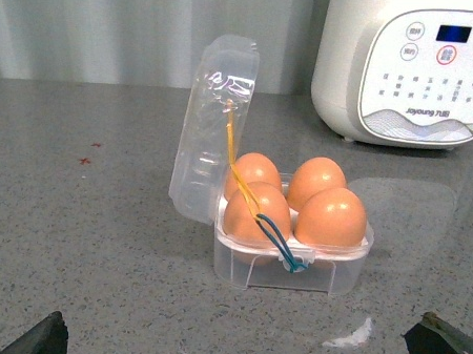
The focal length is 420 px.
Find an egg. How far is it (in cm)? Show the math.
Pixel: (332, 217)
Edge pixels: (297, 217), (366, 217)
Size in the image = 366 - 297 = 69 px
Actual size ≈ 4.0 cm
Depth = focal length · actual size / size in the image = 420 · 4.0 / 69 = 24.3 cm
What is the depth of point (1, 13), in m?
0.68
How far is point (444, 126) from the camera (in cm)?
45.3
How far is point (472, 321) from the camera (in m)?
0.25
